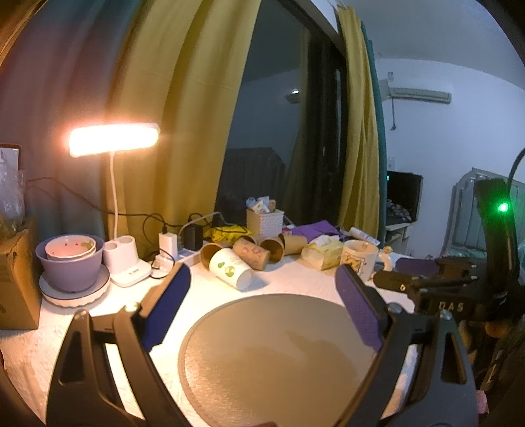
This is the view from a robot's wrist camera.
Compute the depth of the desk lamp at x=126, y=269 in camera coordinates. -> 370mm
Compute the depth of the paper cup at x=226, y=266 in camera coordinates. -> 407mm
